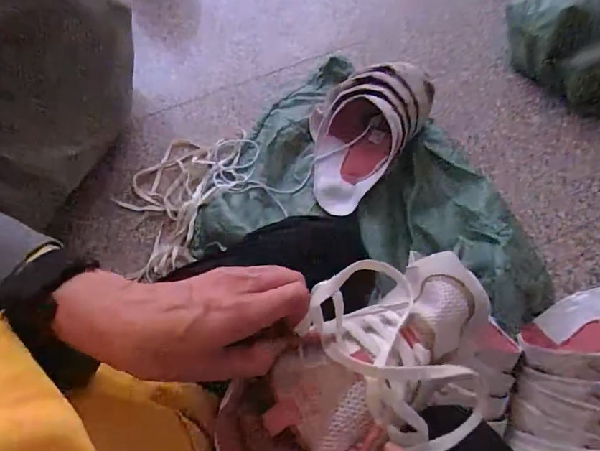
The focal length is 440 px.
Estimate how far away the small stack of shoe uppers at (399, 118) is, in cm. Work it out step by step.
Opposite edges: (421, 69), (315, 199)
Actual size ~ 28.7 cm
Size in the image = sqrt((421 - 315)**2 + (199 - 69)**2) = 168 px
Depth = focal length * actual size / size in the image = 440 * 28.7 / 168 = 75.2 cm
